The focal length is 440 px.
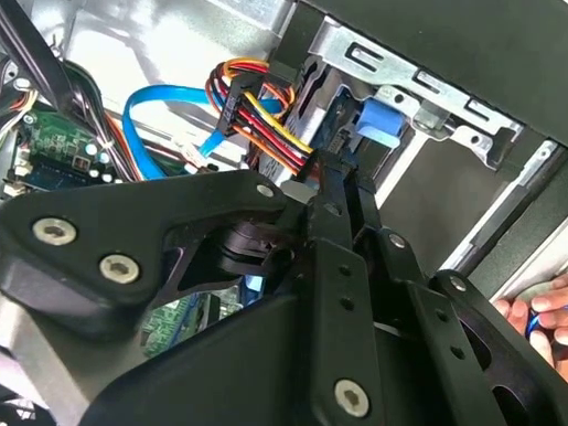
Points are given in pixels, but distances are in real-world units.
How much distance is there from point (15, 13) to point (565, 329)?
45.7 centimetres

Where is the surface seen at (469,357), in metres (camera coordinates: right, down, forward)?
(0.035, 0.027, 0.081)

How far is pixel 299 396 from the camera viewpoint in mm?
64

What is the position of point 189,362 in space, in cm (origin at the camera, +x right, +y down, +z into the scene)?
(-1.4, 2.2, 6.6)

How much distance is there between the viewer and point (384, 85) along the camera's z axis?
151 mm

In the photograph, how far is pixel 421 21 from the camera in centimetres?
12.8

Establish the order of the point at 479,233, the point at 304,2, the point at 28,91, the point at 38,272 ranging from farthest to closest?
the point at 28,91 → the point at 479,233 → the point at 304,2 → the point at 38,272

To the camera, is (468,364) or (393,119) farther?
(393,119)

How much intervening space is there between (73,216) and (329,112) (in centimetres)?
11.5

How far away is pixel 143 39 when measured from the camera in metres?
0.292

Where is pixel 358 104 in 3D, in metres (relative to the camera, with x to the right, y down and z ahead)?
(0.028, -0.041, 0.163)

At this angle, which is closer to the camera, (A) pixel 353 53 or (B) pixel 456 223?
(A) pixel 353 53

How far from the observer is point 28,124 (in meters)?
0.304

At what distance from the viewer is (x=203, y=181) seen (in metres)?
0.102

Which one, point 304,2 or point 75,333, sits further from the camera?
point 304,2

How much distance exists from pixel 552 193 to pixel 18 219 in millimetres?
170

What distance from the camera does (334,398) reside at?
0.202ft

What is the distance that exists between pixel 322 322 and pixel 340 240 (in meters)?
0.038

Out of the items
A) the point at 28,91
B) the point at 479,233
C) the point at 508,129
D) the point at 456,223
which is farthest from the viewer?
the point at 28,91

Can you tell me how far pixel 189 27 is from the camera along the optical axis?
28.8cm

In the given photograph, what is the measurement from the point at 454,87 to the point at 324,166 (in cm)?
5.1

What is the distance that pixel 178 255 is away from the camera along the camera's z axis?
93mm
